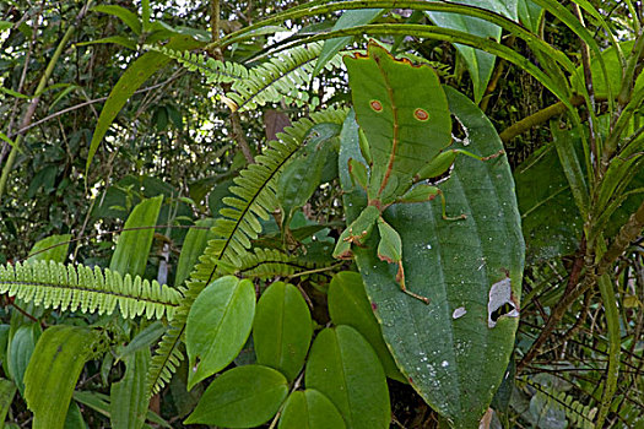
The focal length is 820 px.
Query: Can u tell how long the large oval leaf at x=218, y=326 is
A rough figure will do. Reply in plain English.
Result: At full length, the large oval leaf at x=218, y=326 measures close to 6 centimeters.
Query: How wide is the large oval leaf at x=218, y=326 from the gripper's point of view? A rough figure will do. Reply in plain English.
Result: For the large oval leaf at x=218, y=326, the width is 3 centimeters.
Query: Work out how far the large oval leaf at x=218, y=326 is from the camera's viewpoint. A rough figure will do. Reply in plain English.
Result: The estimated depth of the large oval leaf at x=218, y=326 from the camera is 38 centimeters.
